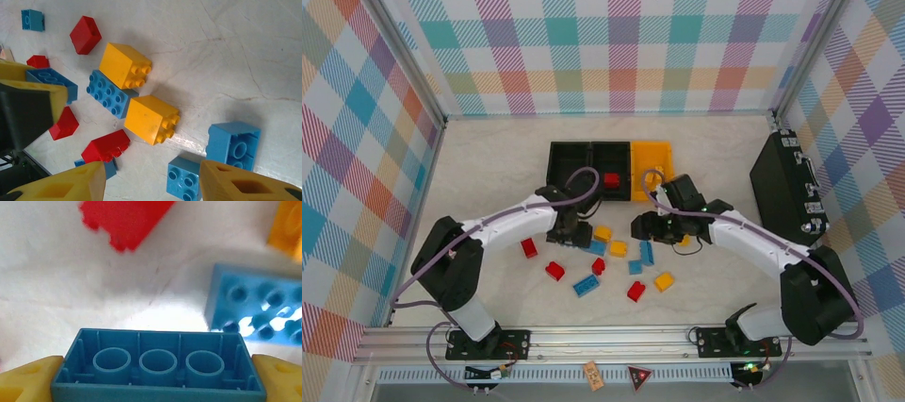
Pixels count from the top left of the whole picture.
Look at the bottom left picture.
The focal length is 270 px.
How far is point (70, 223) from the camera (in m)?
0.134
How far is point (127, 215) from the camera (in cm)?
11.7
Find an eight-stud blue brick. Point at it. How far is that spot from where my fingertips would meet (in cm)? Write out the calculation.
Where the fingertips would meet: at (157, 373), depth ≈ 9.3 cm
Eight-stud blue brick: at (282, 312), depth ≈ 12.0 cm
Forward = object depth − fingertip depth = 12.0 − 9.3 = 2.7 cm
Right of the fingertips ≈ 5.7 cm
Down from the fingertips ≈ -1.7 cm
Total distance = √(forward² + right² + down²) = √(2.7² + 5.7² + (-1.7)²) = 6.5 cm
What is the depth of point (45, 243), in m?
0.137
